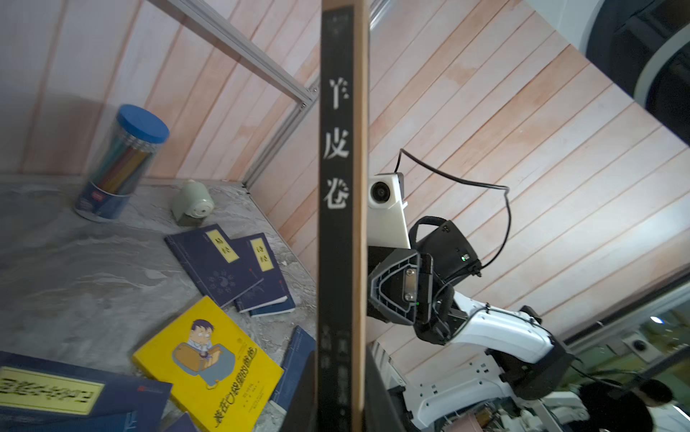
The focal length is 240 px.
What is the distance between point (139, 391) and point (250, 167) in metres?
0.69

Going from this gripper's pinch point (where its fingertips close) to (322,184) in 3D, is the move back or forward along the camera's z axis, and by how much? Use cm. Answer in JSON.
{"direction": "back", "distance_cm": 3.4}

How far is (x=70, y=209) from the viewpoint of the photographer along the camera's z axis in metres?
0.41

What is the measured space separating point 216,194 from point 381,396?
765mm

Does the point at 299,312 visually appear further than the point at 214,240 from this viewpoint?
Yes

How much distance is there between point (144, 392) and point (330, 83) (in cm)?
43.9

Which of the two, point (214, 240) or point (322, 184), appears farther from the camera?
point (214, 240)

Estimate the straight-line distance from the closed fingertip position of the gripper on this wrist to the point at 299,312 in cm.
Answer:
59.9

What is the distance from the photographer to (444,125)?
0.71m

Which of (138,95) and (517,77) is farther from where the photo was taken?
(517,77)

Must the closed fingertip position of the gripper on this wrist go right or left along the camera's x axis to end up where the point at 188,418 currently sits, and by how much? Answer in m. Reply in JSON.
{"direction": "left", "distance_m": 0.210}

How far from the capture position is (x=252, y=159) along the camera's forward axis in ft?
2.81

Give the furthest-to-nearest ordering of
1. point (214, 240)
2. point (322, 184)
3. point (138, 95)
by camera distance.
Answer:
point (214, 240) → point (138, 95) → point (322, 184)

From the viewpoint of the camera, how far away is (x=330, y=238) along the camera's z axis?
2.41 inches

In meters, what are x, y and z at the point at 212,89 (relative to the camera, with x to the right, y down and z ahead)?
(-0.291, -0.285, 0.558)

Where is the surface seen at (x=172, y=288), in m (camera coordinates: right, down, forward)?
(-0.313, 0.119, 0.453)

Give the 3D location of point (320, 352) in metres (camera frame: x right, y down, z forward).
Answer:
(-0.005, 0.032, 0.062)

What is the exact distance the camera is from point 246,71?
1.922ft

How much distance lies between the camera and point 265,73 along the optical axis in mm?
632

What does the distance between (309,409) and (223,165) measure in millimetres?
819

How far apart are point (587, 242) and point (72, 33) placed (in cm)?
112.1

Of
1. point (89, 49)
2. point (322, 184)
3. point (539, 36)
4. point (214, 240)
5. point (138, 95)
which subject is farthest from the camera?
point (539, 36)

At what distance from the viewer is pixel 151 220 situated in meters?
0.51

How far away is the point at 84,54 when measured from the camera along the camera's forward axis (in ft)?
1.20

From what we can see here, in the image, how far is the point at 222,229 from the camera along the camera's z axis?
2.110ft

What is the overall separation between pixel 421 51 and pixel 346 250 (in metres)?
0.83

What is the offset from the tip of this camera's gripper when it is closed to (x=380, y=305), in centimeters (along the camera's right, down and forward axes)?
(3.9, 2.4, 13.2)
